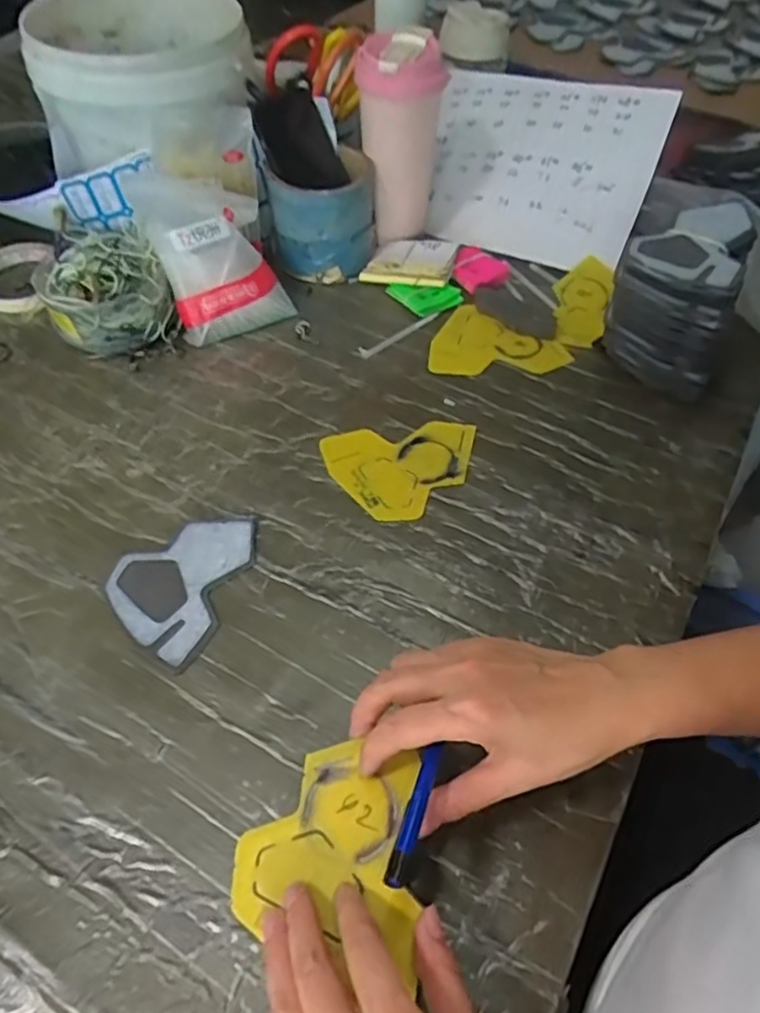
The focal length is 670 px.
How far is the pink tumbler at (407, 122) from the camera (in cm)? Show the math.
Edges: (397, 31), (418, 235)
Real span: about 21.1 cm
Span in the image = sqrt((418 - 397)^2 + (235 - 31)^2) = 205 px
Depth = focal length * real span / span in the image = 670 * 21.1 / 205 = 69.0 cm
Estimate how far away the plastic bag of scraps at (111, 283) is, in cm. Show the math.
Edges: (77, 238), (136, 352)
Real span: about 12.6 cm
Span in the image = sqrt((136 - 77)^2 + (352 - 238)^2) = 128 px
Depth = focal length * real span / span in the image = 670 * 12.6 / 128 = 66.0 cm
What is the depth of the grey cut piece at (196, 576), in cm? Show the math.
Edges: (252, 518), (165, 665)
Real span: about 12.7 cm
Span in the image = sqrt((252 - 165)^2 + (665 - 518)^2) = 171 px
Depth = focal length * real span / span in the image = 670 * 12.7 / 171 = 49.8 cm
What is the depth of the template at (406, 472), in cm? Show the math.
Edges: (320, 452), (476, 435)
Real span: about 13.3 cm
Span in the image = sqrt((476 - 320)^2 + (452 - 435)^2) = 157 px
Depth = focal length * real span / span in the image = 670 * 13.3 / 157 = 56.8 cm
